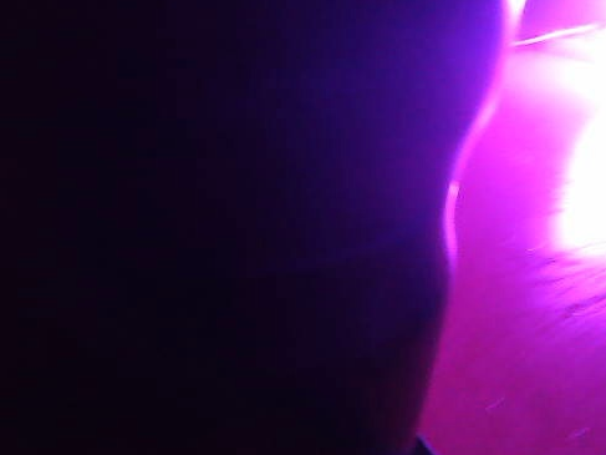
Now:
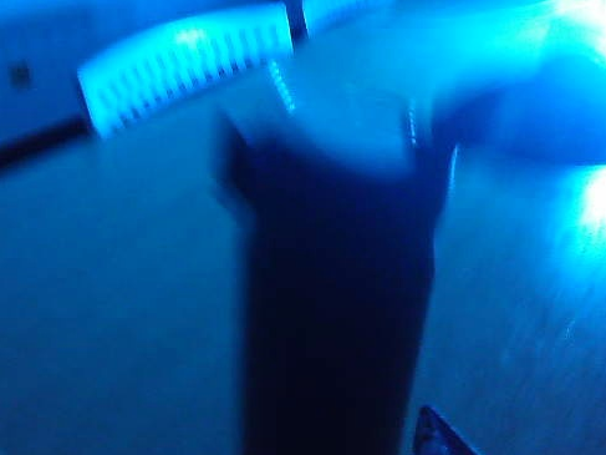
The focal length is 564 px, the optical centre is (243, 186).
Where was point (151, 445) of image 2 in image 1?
out of view
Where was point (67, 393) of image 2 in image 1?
out of view
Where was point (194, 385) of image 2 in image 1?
out of view
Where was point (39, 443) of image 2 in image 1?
out of view
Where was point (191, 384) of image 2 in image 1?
out of view
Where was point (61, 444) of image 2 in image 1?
out of view
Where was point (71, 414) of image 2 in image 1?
out of view
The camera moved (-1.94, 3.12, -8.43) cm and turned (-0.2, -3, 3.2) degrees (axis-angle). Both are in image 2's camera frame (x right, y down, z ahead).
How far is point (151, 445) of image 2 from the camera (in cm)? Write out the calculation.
Same point in image 1: out of view, so can't triangulate
Depth by eye ~ 32.4 cm
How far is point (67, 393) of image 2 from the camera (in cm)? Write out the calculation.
Same point in image 1: out of view, so can't triangulate
Depth by eye ~ 36.1 cm
